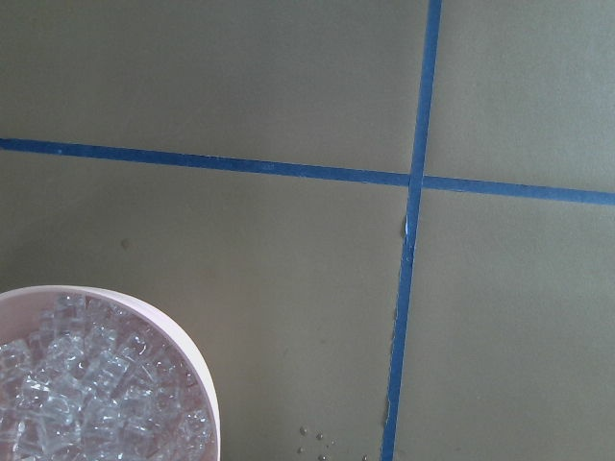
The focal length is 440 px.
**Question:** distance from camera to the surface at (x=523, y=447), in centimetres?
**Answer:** 38 centimetres

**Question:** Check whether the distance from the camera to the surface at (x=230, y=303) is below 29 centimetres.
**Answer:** nope

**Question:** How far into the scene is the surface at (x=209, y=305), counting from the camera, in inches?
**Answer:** 14 inches

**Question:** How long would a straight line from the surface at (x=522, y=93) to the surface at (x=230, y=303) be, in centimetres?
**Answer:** 29 centimetres

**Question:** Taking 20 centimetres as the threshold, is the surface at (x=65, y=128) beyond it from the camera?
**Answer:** yep

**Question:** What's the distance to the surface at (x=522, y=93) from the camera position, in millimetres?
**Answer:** 359 millimetres

